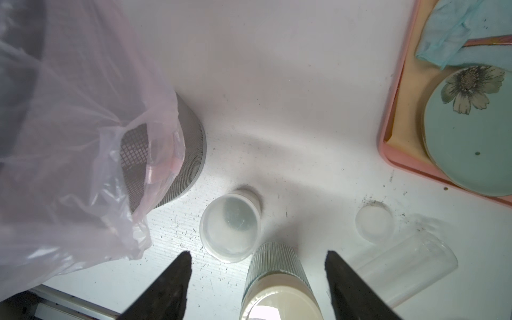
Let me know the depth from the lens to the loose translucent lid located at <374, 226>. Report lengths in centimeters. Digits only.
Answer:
30.3
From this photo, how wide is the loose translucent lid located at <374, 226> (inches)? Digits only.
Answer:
2.5
